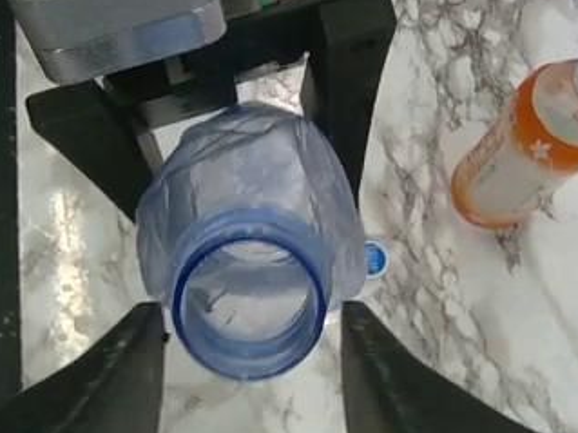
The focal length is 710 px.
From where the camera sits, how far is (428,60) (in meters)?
0.60

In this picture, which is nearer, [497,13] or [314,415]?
[314,415]

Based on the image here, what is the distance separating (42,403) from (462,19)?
582 mm

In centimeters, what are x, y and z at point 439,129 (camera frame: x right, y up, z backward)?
(12.3, 7.1, -58.3)

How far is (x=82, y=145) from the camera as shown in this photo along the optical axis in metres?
0.21

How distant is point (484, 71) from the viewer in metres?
0.60

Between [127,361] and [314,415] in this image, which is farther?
[314,415]

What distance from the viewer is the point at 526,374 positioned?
53.3cm

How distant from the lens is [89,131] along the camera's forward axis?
20.5 cm

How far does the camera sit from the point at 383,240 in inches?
21.90

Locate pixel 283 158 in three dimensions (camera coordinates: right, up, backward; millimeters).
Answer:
(-1, 14, -174)

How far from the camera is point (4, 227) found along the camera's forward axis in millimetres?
552

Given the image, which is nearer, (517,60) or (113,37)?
(113,37)

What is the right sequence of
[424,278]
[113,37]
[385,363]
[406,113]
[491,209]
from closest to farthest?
[385,363], [113,37], [491,209], [424,278], [406,113]

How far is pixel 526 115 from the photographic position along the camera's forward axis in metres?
0.41

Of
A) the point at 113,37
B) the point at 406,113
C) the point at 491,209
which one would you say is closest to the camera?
the point at 113,37

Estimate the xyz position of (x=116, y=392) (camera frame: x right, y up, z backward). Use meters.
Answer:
(-0.024, -0.024, -0.098)

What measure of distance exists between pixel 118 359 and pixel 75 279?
0.45 metres

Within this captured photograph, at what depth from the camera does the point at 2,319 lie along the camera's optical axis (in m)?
0.53

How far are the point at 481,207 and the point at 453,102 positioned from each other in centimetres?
11.5

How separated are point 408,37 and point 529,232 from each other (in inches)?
7.54

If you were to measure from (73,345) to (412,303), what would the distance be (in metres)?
0.26
